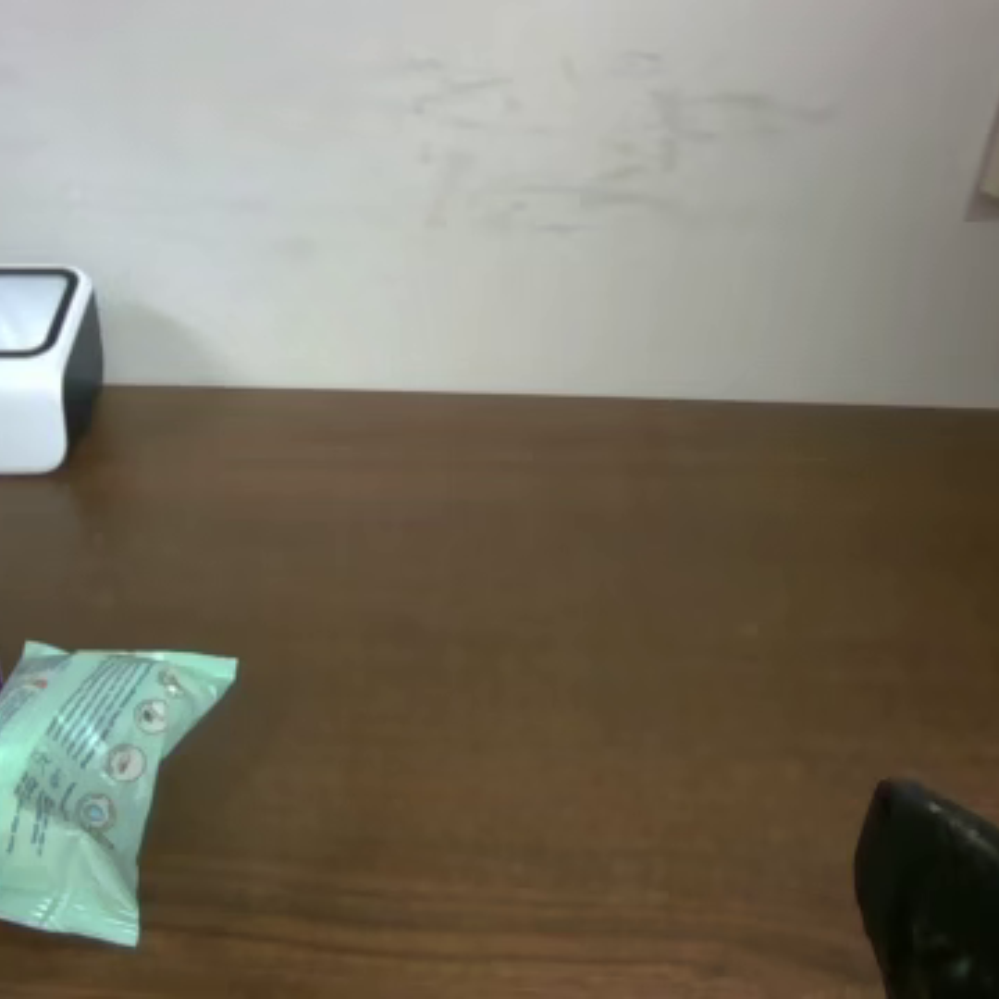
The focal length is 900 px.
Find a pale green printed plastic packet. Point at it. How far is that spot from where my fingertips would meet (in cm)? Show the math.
Where the fingertips would meet: pixel (392, 826), depth ≈ 9.5 cm
Pale green printed plastic packet: pixel (48, 786), depth ≈ 26.1 cm
Forward = object depth - fingertip depth = 26.1 - 9.5 = 16.6 cm
Right of the fingertips ≈ -10.0 cm
Down from the fingertips ≈ 5.0 cm
Total distance = √(forward² + right² + down²) = √(16.6² + (-10.0)² + 5.0²) = 20.0 cm
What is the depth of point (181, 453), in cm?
54.9
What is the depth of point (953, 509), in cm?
49.4
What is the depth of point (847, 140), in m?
0.530
